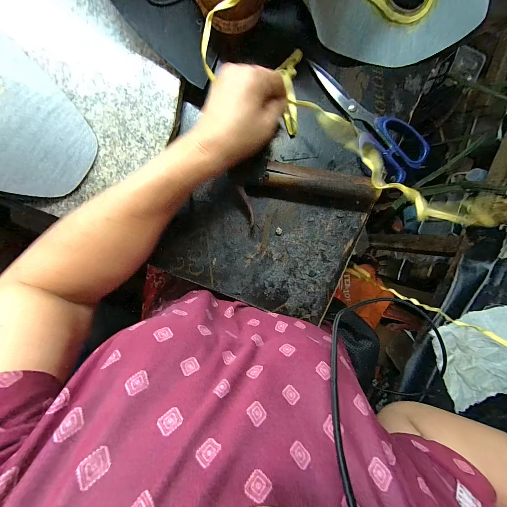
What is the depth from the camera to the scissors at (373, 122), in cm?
29.8
